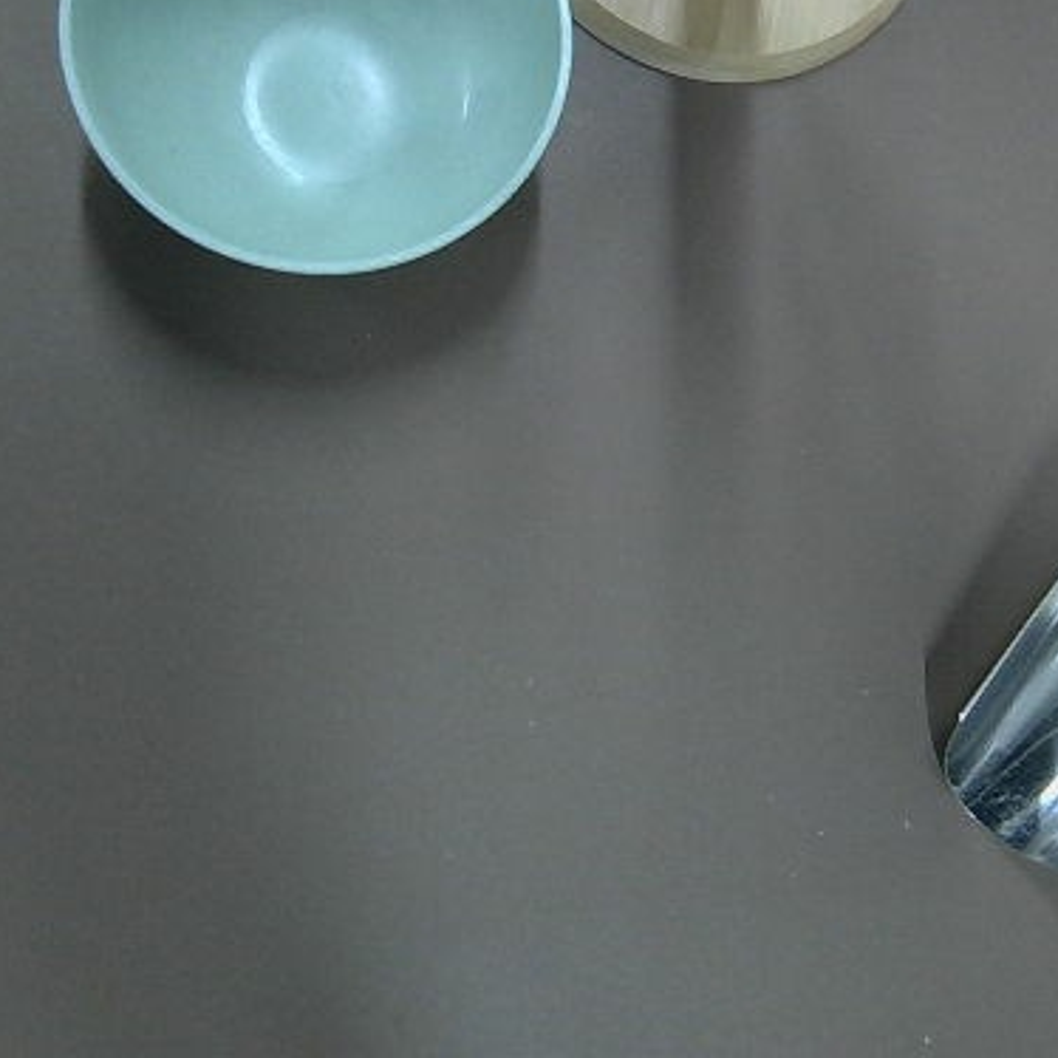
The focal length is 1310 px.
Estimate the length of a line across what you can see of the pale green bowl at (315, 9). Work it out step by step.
Real size ≈ 13.3 cm
Opposite edges: (60, 33), (570, 33)
Size in pixels = 570 - 60 = 510 px
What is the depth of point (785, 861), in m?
0.40
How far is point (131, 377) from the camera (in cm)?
38.6
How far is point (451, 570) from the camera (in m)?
0.39
